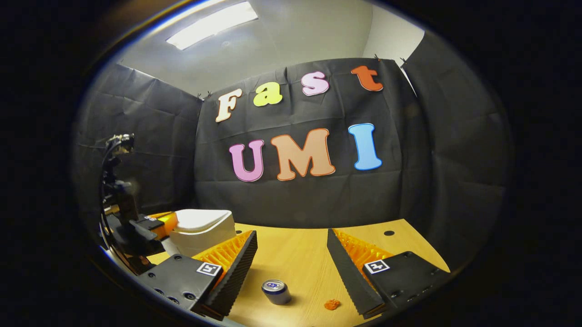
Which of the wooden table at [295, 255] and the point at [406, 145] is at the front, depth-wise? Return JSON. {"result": "wooden table at [295, 255]"}
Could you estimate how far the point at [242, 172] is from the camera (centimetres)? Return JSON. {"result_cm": 98.3}
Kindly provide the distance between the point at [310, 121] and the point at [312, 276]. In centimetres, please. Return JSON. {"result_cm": 87.7}
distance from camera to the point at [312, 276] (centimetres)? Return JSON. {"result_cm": 36.7}
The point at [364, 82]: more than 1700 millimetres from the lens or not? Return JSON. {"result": false}
